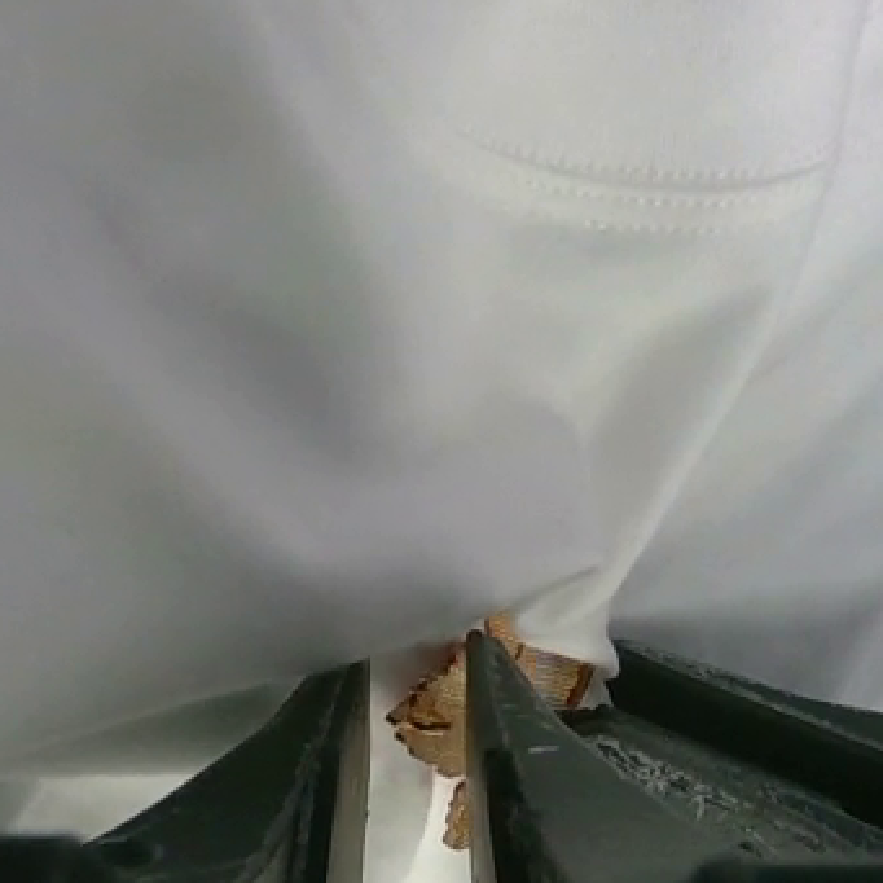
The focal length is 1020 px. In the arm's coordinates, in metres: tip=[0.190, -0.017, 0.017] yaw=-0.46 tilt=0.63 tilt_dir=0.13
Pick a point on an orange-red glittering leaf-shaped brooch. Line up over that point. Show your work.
Orange-red glittering leaf-shaped brooch: pixel (425, 721)
Where the gripper would land: (407, 656)
Gap right in the picture ≈ 0.003 m
Gap up in the picture ≈ -0.014 m
Picture right, in the arm's axes = (cos(yaw), sin(yaw)) = (cos(-0.46), sin(-0.46)) = (0.896, -0.444)
Picture up, in the arm's axes = (-sin(yaw), cos(yaw)) = (0.444, 0.896)
Move = gap right * picture right + gap up * picture up = 0.003 * (0.896, -0.444) + (-0.014) * (0.444, 0.896) = (-0.004, -0.014) m
Goal = tip + move = (0.190, -0.017) + (-0.004, -0.014) = (0.186, -0.031) m
Distance to move = sqrt((-0.004)^2 + (-0.014)^2) = 0.015 m
Lined up already (within 0.02 m)? 0.015 < 0.02, so yes
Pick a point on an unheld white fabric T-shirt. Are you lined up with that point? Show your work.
Unheld white fabric T-shirt: pixel (128, 324)
Where the gripper would land: (407, 656)
Gap right in the picture ≈ -0.033 m
Gap up in the picture ≈ 0.057 m
Picture right, in the arm's axes = (cos(yaw), sin(yaw)) = (cos(-0.46), sin(-0.46)) = (0.896, -0.444)
Picture up, in the arm's axes = (-sin(yaw), cos(yaw)) = (0.444, 0.896)
Move = gap right * picture right + gap up * picture up = -0.033 * (0.896, -0.444) + 0.057 * (0.444, 0.896) = (-0.004, 0.066) m
Goal = tip + move = (0.190, -0.017) + (-0.004, 0.066) = (0.186, 0.049) m
Distance to move = sqrt((-0.004)^2 + 0.066^2) = 0.066 m
Lined up (within 0.02 m)? 0.066 >= 0.02, so no
